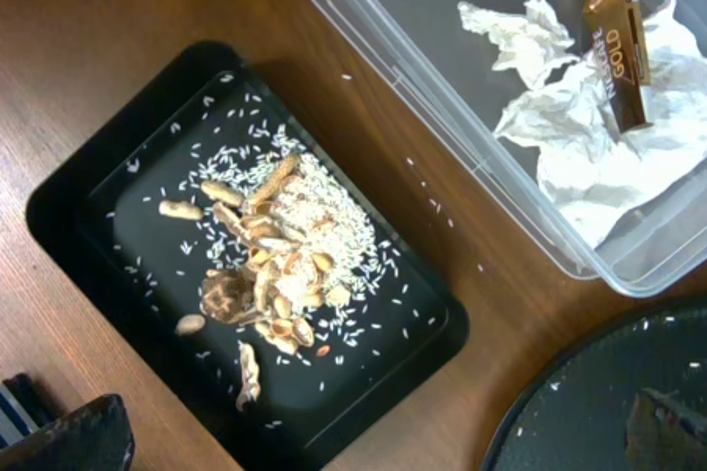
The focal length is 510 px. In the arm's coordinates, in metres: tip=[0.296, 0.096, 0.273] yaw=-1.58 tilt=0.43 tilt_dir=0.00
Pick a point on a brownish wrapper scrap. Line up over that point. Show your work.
Brownish wrapper scrap: at (613, 18)
Going straight down, the gripper lands at: (383, 278)
Gap right in the picture ≈ 0.148 m
Gap up in the picture ≈ 0.176 m
Picture right, in the arm's axes = (cos(yaw), sin(yaw)) = (cos(-1.58), sin(-1.58)) = (-0.009, -1.000)
Picture up, in the arm's axes = (-sin(yaw), cos(yaw)) = (1.000, -0.009)
Move = gap right · picture right + gap up · picture up = 0.148 · (-0.009, -1.000) + 0.176 · (1.000, -0.009) = (0.175, -0.150) m
New position = tip + move = (0.296, 0.096) + (0.175, -0.150) = (0.471, -0.054) m
Length of the move = √(0.175² + (-0.150)²) = 0.230 m
Lined up to begin with (within 0.02 m)? 0.230 ≥ 0.02, so no
